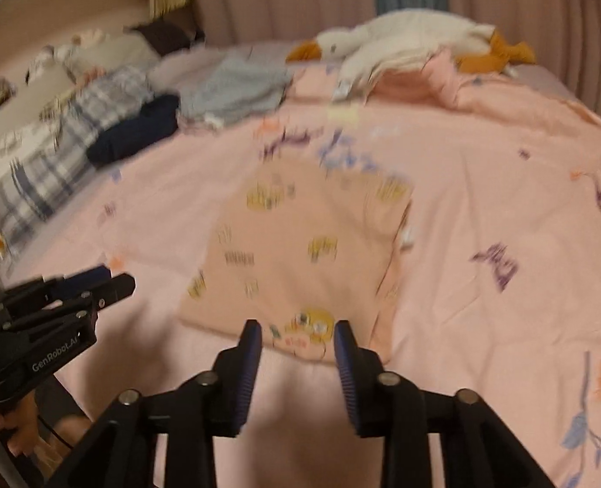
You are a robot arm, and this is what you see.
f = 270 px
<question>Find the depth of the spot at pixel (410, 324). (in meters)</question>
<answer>0.18 m.</answer>
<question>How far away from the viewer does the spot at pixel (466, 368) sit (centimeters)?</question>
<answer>15 cm.</answer>
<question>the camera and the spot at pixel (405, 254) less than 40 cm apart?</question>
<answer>Yes.</answer>
